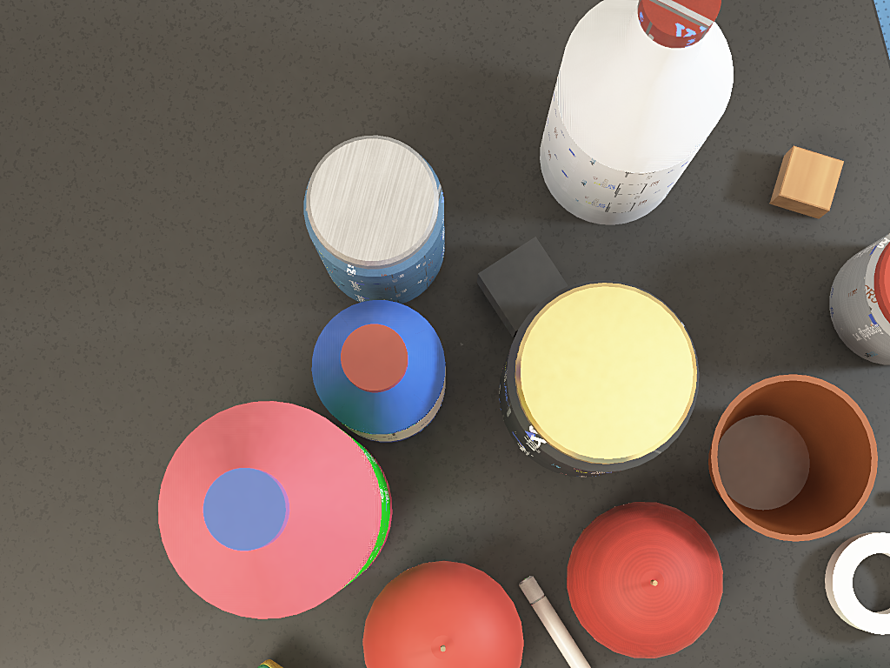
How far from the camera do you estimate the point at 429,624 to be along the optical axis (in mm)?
870

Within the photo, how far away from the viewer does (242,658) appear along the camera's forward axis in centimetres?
94.2

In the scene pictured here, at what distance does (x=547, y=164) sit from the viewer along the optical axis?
93.2 cm

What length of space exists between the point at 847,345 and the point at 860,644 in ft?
0.521

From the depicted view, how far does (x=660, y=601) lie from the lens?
0.873 m

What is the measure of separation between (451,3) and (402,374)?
0.899 feet

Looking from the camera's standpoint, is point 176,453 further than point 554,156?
No

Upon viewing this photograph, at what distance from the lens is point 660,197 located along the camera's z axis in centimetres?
92.8

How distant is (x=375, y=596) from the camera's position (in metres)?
0.945

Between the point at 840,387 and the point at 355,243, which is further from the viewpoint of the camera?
the point at 840,387

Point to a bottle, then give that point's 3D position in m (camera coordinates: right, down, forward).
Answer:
[380,370], at (-0.029, 0.017, 0.791)

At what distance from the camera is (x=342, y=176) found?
81.7cm

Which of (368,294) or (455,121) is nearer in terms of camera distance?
(368,294)

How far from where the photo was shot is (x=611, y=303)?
809mm

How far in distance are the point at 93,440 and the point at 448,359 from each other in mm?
196

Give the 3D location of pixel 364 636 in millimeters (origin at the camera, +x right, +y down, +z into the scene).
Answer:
(-41, 153, 898)

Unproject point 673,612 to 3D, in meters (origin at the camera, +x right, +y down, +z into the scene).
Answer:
(0.113, 0.138, 0.874)

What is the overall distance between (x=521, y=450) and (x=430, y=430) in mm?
51
